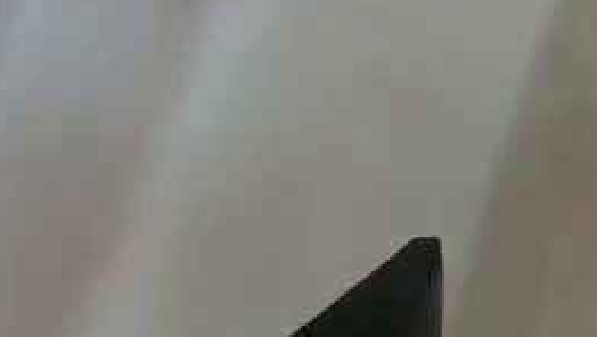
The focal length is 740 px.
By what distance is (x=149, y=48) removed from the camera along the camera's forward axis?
198 millimetres

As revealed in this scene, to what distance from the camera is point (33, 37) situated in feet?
0.65

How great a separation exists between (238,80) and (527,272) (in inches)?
3.80

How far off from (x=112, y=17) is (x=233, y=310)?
0.266 feet

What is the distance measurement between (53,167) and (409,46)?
9.4cm

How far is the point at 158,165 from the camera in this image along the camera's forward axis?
0.659 feet

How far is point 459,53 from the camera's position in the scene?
0.655 feet

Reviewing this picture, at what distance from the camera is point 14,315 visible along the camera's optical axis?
0.668ft

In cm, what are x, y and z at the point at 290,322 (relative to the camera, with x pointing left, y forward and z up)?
(0.1, 20.6, -4.1)

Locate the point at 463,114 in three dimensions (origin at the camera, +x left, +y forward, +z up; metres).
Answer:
(-0.046, 0.201, 0.015)

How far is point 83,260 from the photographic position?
203 mm

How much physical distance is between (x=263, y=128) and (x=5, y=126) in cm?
6.1

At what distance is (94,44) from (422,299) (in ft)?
0.45

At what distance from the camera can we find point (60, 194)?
20.1 centimetres

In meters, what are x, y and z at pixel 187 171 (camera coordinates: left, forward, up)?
(0.027, 0.201, -0.001)

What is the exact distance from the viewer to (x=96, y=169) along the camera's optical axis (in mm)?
201

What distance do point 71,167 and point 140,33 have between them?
37mm

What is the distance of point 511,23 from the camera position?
0.20 m
